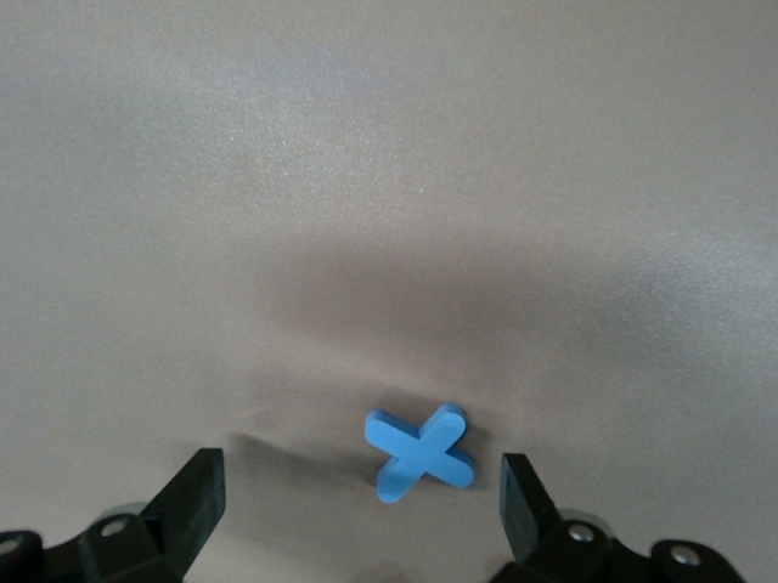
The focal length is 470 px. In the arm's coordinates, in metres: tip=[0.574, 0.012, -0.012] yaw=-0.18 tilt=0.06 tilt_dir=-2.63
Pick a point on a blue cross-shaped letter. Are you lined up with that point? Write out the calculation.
Blue cross-shaped letter: pixel (426, 450)
Spot straight below the gripper: (363, 474)
Gap right in the picture ≈ 0.022 m
Gap up in the picture ≈ 0.015 m
Picture right, in the arm's axes = (cos(yaw), sin(yaw)) = (cos(-0.18), sin(-0.18)) = (0.984, -0.179)
Picture up, in the arm's axes = (-sin(yaw), cos(yaw)) = (0.179, 0.984)
Move = gap right × picture right + gap up × picture up = 0.022 × (0.984, -0.179) + 0.015 × (0.179, 0.984) = (0.024, 0.011) m
New position = tip + move = (0.574, 0.012) + (0.024, 0.011) = (0.598, 0.023) m
Distance to move = √(0.024² + 0.011²) = 0.026 m
Lined up (within 0.02 m)? 0.026 ≥ 0.02, so no
